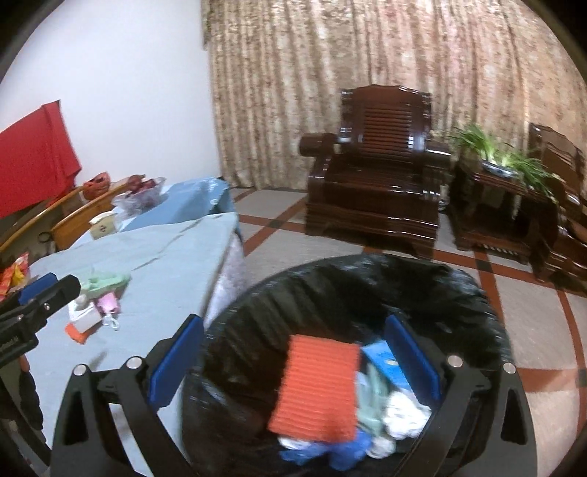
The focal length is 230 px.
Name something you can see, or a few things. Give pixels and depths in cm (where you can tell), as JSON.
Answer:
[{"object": "black bag", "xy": [367, 279], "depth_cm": 30.1}, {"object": "orange ribbed card", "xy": [316, 389], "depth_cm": 22.0}, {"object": "blue packet", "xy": [385, 363]}, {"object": "plant", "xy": [503, 161]}]

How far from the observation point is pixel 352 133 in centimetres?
150.0

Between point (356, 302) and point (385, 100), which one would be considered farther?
point (385, 100)

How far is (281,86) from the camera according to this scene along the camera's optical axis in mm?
1745

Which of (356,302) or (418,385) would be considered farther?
(356,302)

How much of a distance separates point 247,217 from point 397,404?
1711 millimetres

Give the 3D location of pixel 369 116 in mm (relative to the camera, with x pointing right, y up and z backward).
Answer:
(571, 1004, -1416)

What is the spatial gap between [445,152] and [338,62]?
4.207 ft

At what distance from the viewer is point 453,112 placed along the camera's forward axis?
1.117m

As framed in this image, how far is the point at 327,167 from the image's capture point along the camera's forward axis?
123.4cm

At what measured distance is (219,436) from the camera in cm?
12.8

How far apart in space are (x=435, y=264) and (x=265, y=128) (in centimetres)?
224.1

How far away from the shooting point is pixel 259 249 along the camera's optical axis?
136.0cm

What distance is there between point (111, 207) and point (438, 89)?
8.305ft

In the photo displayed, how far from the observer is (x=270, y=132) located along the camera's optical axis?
205.1 centimetres

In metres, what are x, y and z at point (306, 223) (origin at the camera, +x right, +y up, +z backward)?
(0.082, 0.168, -1.419)

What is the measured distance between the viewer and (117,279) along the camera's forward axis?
342 millimetres

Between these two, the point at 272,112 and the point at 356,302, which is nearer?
the point at 356,302
